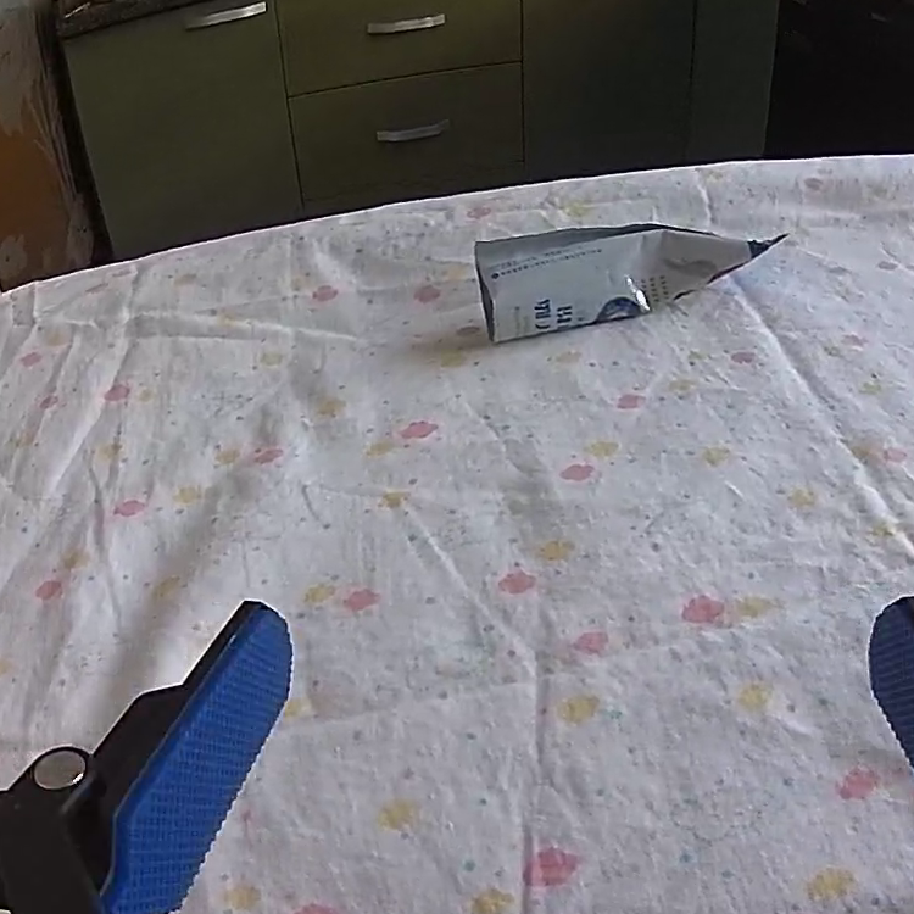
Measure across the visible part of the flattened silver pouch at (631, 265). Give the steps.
Real span ≈ 3.6 cm
Edge pixels: (625, 224), (639, 316)
Span in the image = √((639 - 625)² + (316 - 224)²) = 93 px
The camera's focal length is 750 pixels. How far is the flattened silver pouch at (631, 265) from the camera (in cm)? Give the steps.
Depth = focal length × real span / span in the image = 750 × 3.6 / 93 = 29.0 cm
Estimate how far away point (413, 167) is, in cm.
141.6
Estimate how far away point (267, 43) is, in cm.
115.6
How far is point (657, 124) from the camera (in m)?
1.576
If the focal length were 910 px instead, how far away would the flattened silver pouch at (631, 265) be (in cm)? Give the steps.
Depth = focal length × real span / span in the image = 910 × 3.6 / 93 = 35.2 cm
